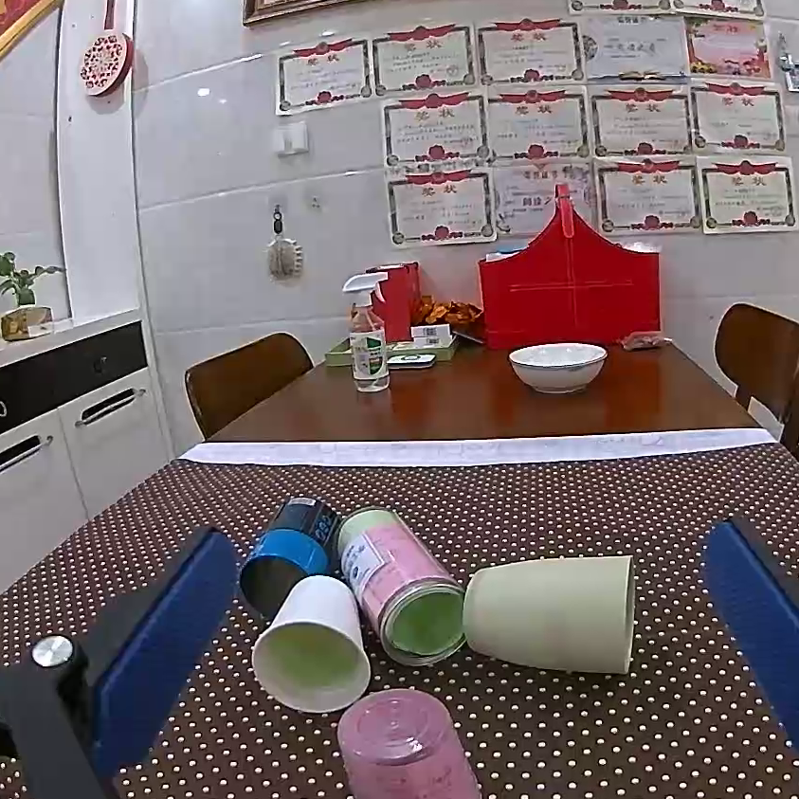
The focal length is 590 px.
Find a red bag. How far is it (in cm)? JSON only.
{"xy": [570, 289], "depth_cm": 131.3}
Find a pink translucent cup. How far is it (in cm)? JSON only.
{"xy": [408, 768], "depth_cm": 21.3}
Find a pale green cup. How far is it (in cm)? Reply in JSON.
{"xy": [553, 611], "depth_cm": 33.2}
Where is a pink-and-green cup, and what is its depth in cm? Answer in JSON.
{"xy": [401, 587], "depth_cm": 36.5}
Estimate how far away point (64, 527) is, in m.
1.226
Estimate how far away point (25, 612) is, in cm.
39.1
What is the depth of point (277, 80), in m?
1.464
